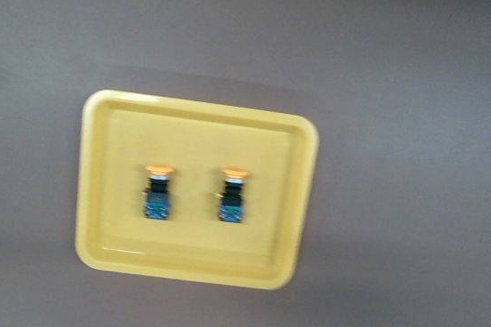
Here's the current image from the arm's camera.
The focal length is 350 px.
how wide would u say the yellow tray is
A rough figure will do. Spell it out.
thirty-three centimetres
